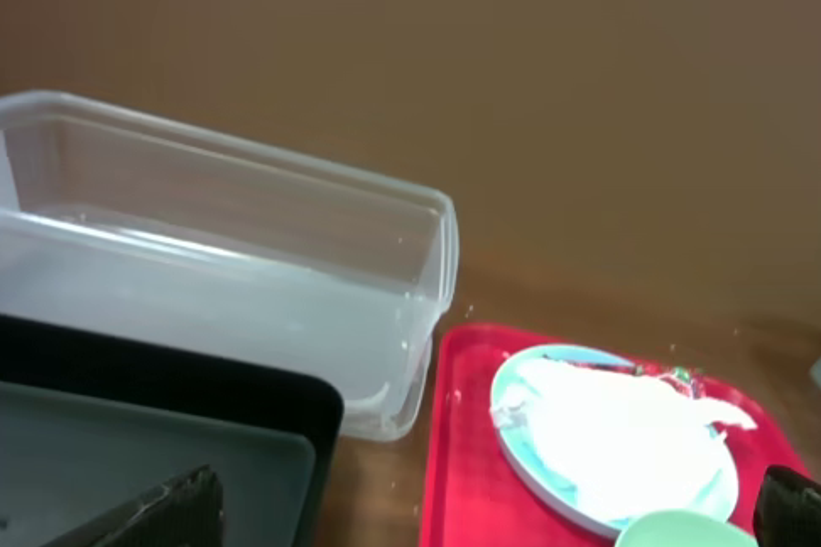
### What is the separation between the fingertips and the shallower matte black rectangular tray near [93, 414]?
11.9 inches.

